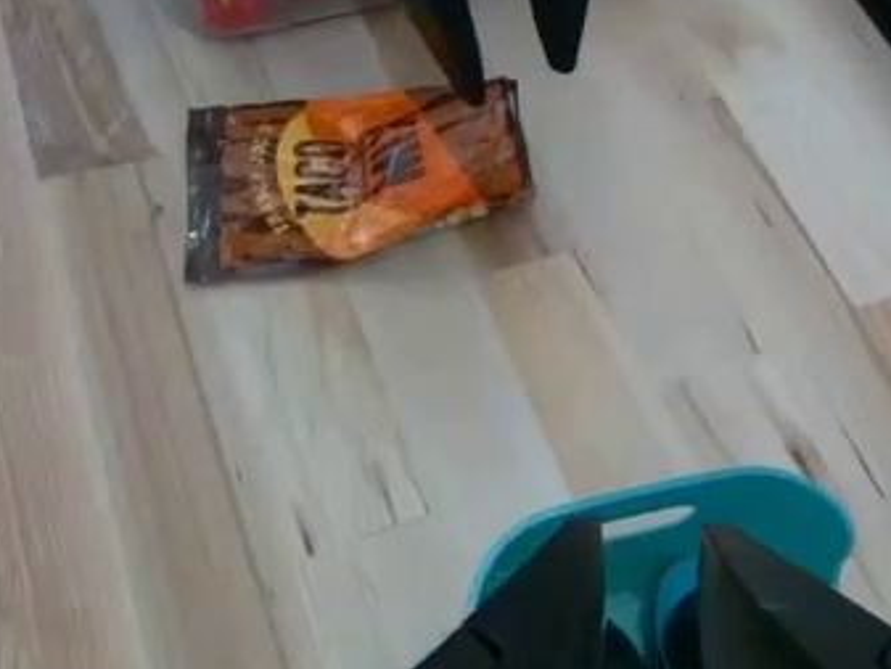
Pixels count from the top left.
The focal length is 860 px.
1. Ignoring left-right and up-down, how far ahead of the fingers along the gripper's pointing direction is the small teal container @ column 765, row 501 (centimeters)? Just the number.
10.9
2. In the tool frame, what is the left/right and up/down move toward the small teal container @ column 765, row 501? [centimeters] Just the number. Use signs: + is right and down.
(+4.0, +4.6)
